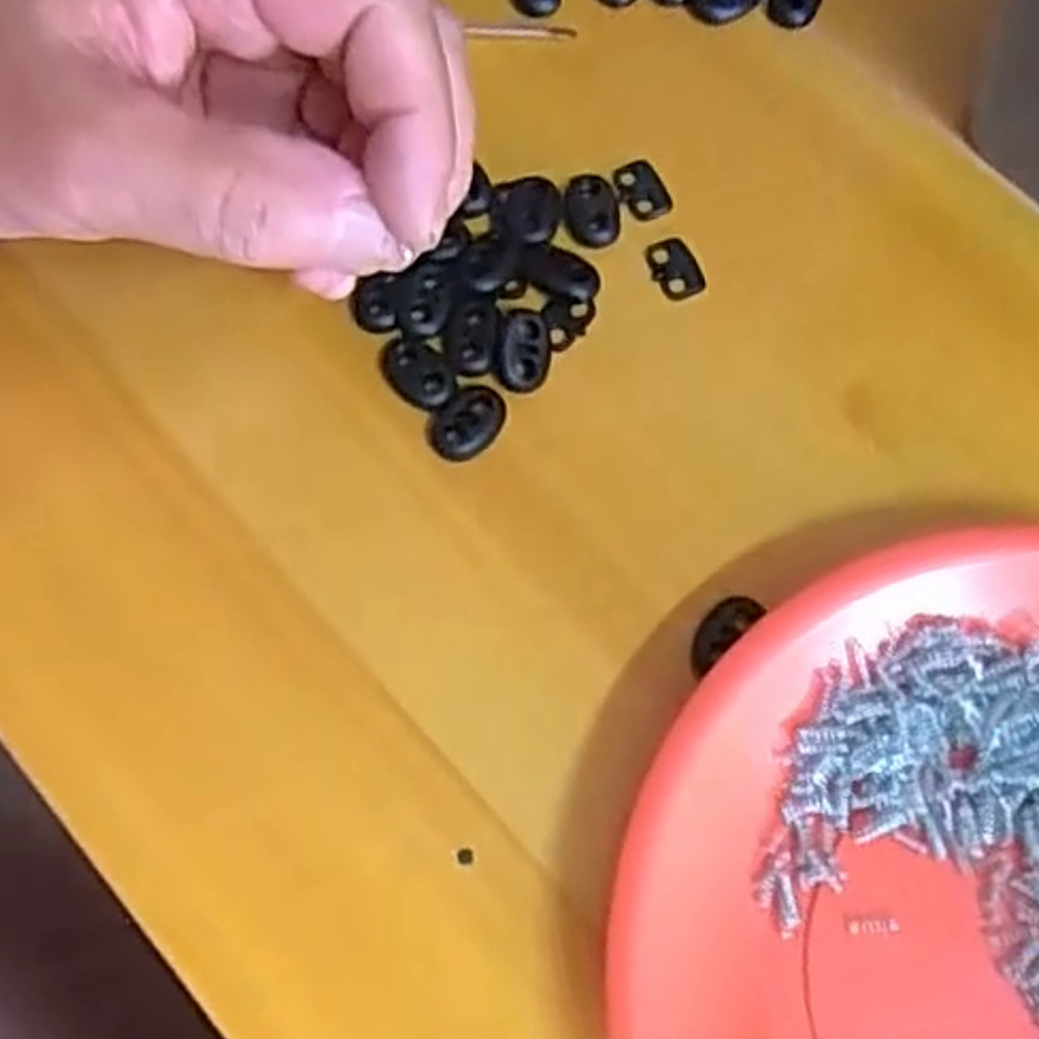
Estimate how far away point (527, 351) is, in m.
0.33
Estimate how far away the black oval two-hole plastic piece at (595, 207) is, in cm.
34.5
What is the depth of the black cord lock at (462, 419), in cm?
32.2
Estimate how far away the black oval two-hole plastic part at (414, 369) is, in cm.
32.6
